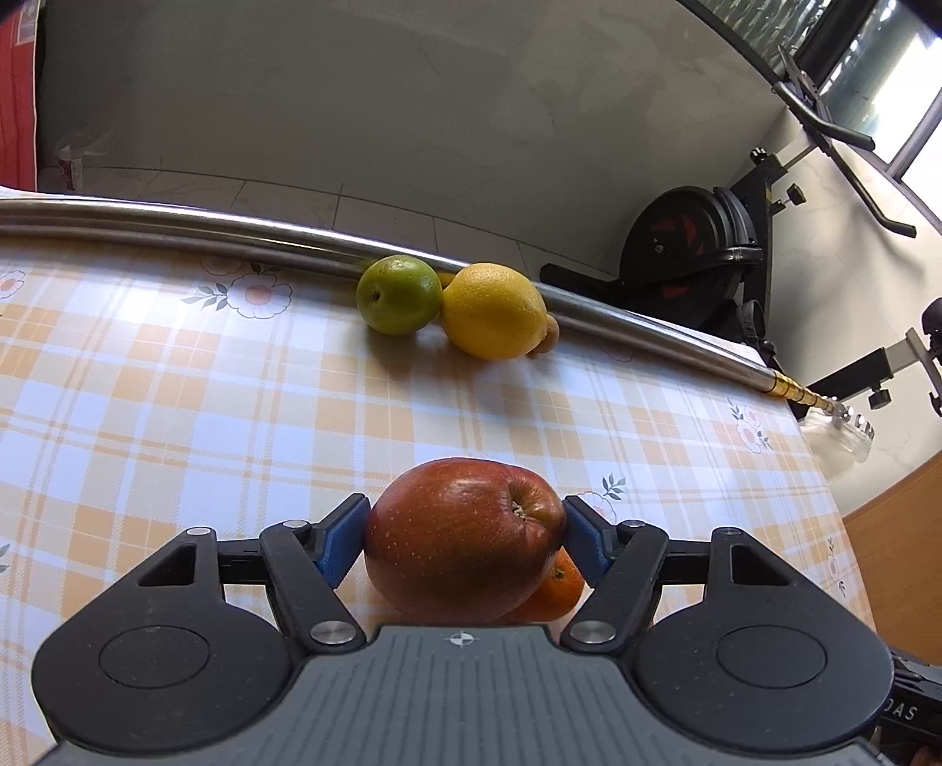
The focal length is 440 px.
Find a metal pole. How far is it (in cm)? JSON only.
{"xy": [177, 221], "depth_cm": 21.2}
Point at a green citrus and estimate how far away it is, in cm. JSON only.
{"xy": [398, 294], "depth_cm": 22.9}
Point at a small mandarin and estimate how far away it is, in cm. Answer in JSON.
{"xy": [553, 589], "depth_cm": 16.0}
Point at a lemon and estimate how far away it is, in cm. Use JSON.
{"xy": [493, 311], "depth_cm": 23.8}
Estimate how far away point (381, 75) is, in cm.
91.6
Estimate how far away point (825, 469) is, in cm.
57.0
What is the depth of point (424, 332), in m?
0.268
